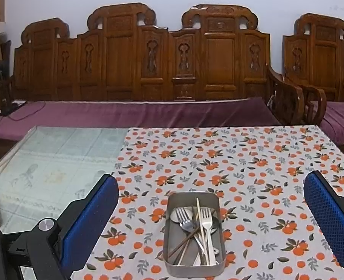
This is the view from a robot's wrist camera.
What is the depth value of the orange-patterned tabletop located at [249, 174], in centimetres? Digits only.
68
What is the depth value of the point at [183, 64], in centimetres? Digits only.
150
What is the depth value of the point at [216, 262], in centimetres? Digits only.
43
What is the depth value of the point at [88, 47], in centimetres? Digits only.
154
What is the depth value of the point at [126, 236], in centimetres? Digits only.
52
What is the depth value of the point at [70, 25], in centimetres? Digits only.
152
